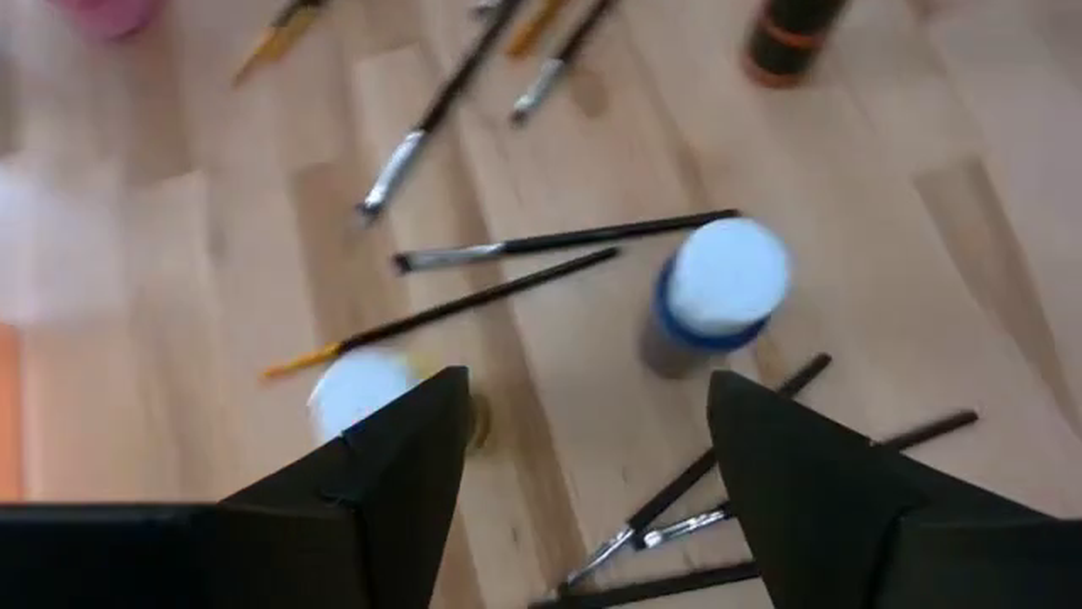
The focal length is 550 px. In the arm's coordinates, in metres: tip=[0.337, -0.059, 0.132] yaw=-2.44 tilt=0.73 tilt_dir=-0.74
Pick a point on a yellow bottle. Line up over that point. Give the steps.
Yellow bottle: at (364, 393)
Spot straight below the gripper: (607, 464)
Offset right in the picture ≈ -0.058 m
Offset up in the picture ≈ 0.009 m
Picture right, in the arm's axes = (cos(yaw), sin(yaw)) = (cos(-2.44), sin(-2.44)) = (-0.764, -0.645)
Picture up, in the arm's axes = (-sin(yaw), cos(yaw)) = (0.645, -0.764)
Move = offset right × picture right + offset up × picture up = -0.058 × (-0.764, -0.645) + 0.009 × (0.645, -0.764) = (0.050, 0.031) m
Target = tip + move = (0.337, -0.059) + (0.050, 0.031) = (0.387, -0.028) m
Distance to move = √(0.050² + 0.031²) = 0.059 m
Lined up before moving (within 0.02 m)? 0.059 ≥ 0.02, so no
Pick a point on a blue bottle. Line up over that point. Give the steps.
Blue bottle: at (710, 295)
Spot straight below the gripper: (607, 464)
Offset right in the picture ≈ 0.029 m
Offset up in the picture ≈ 0.032 m
Picture right, in the arm's axes = (cos(yaw), sin(yaw)) = (cos(-2.44), sin(-2.44)) = (-0.764, -0.645)
Picture up, in the arm's axes = (-sin(yaw), cos(yaw)) = (0.645, -0.764)
Move = offset right × picture right + offset up × picture up = 0.029 × (-0.764, -0.645) + 0.032 × (0.645, -0.764) = (-0.002, -0.043) m
Target = tip + move = (0.337, -0.059) + (-0.002, -0.043) = (0.335, -0.102) m
Distance to move = √((-0.002)² + (-0.043)²) = 0.043 m
Lined up before moving (within 0.02 m)? 0.043 ≥ 0.02, so no
